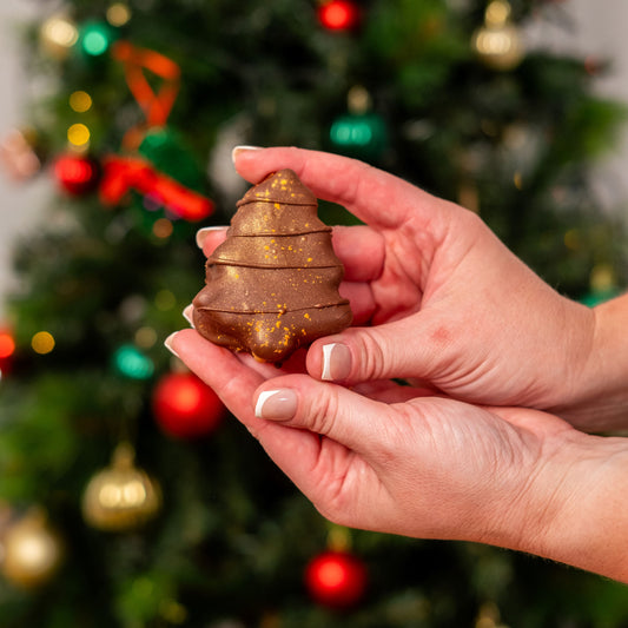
> How far is the red bauble near (186, 405) located from the spot at (587, 367)?
[a] 28.1 cm [b] 16.4 cm
[a] 28.1 cm
> Is it the case that the red bauble near (186, 405) lies farther from the camera than the spot at (25, 164)?
[a] No [b] Yes
[a] No
> distance camera the gold bauble near (121, 495)
[a] 47.2 cm [b] 20.2 cm [c] 30.9 cm [d] 72.2 cm
[d] 72.2 cm
> What's the depth to the green bauble near (359, 136)?
[a] 137.9 cm [b] 277.7 cm [c] 68.5 cm
[c] 68.5 cm
> Estimate how far the gold bauble near (121, 495) lies from the green bauble near (359, 136) in the physical scene.
[a] 31.5 cm [b] 15.3 cm
[a] 31.5 cm
> Where along the depth axis is the spot at (140, 185), counting from the camera?
[a] 121.4 cm [b] 68.6 cm
[b] 68.6 cm
